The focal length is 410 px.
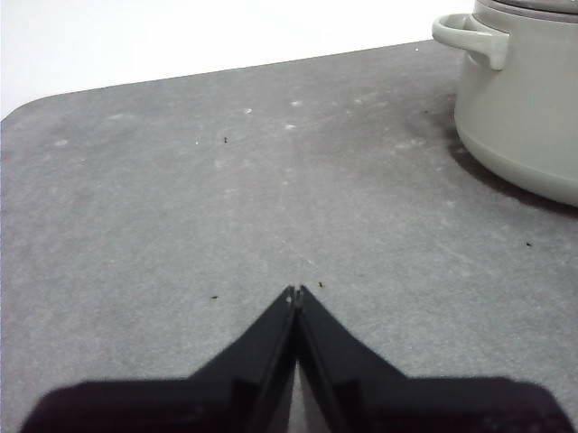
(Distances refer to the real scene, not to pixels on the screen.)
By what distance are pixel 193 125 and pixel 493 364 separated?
16.75 inches

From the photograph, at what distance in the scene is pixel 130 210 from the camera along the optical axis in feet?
1.232

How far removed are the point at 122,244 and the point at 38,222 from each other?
10.3 cm

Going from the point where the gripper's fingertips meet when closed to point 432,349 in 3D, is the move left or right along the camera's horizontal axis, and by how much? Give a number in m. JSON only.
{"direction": "right", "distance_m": 0.076}

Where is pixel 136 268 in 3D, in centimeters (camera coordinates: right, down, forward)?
(-12.0, 3.9, 31.1)

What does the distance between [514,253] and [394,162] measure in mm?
147

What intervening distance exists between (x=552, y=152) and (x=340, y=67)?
42.5 cm

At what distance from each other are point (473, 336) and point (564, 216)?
14.0cm

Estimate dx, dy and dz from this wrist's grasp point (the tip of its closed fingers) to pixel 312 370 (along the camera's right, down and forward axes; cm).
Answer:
(0.4, 0.8, -4.0)

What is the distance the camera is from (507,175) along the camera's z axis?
320mm

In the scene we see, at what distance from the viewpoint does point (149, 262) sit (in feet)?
1.030

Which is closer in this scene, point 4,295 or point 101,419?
point 101,419

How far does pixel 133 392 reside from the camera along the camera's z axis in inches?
2.16

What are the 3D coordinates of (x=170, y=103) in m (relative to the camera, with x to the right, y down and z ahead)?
(-0.182, -0.166, 0.597)

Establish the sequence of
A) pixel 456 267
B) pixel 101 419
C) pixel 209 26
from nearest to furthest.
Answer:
pixel 101 419 < pixel 456 267 < pixel 209 26

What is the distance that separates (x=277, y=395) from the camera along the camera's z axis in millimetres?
92

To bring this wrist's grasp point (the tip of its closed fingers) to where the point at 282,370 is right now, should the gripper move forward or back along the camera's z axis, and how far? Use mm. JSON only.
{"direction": "back", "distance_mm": 35}

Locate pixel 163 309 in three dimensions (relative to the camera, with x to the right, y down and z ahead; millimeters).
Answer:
(-88, 62, 274)

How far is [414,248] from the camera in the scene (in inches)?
11.65

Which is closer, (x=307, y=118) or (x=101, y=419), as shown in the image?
(x=101, y=419)

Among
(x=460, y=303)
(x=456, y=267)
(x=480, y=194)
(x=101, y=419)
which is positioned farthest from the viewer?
(x=480, y=194)

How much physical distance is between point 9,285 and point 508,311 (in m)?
0.348

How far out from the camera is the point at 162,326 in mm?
263

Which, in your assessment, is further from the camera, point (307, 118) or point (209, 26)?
point (209, 26)

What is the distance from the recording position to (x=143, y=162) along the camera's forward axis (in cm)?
44.9

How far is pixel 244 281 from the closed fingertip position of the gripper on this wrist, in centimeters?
16.0

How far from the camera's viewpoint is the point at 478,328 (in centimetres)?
23.7
